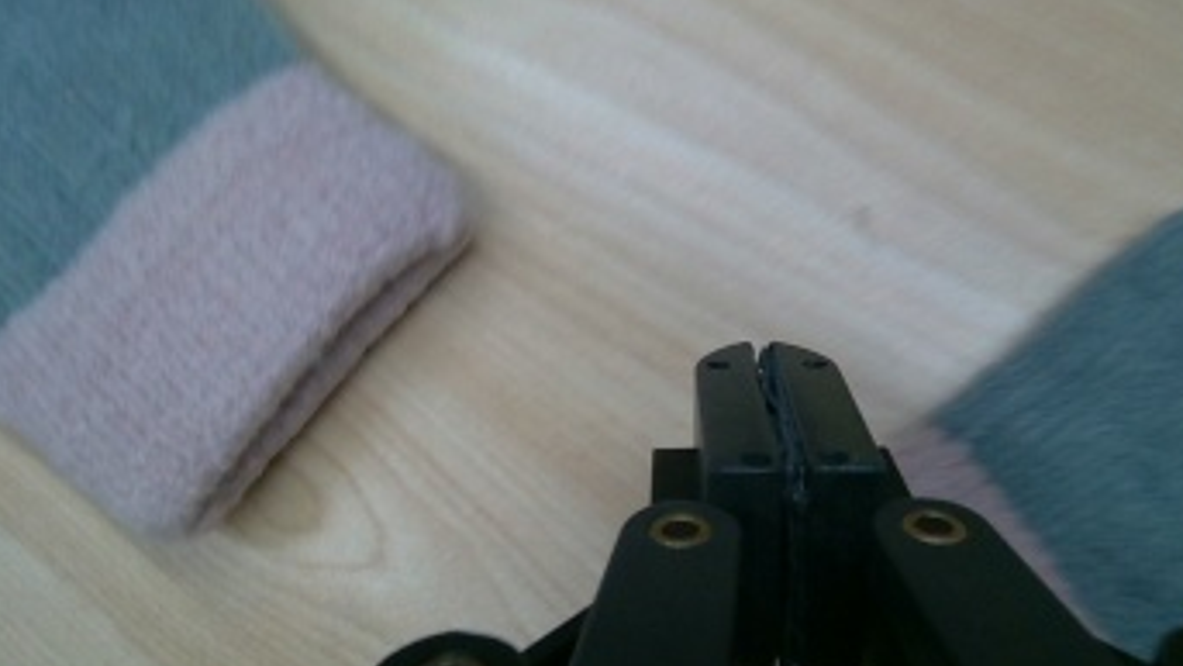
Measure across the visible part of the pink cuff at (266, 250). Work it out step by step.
Physical size: about 8.0 cm
Endpoints: (64, 475), (383, 121)
Apparent size = sqrt((383 - 64)^2 + (475 - 121)^2) = 477 px
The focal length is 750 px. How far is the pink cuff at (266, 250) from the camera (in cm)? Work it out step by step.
Depth = focal length * physical size / apparent size = 750 * 8.0 / 477 = 12.6 cm
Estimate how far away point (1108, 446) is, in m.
0.130
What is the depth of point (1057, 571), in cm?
12.4
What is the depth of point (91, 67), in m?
0.152
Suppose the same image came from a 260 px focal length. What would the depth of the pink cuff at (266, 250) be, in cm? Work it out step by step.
Depth = focal length * physical size / apparent size = 260 * 8.0 / 477 = 4.4 cm
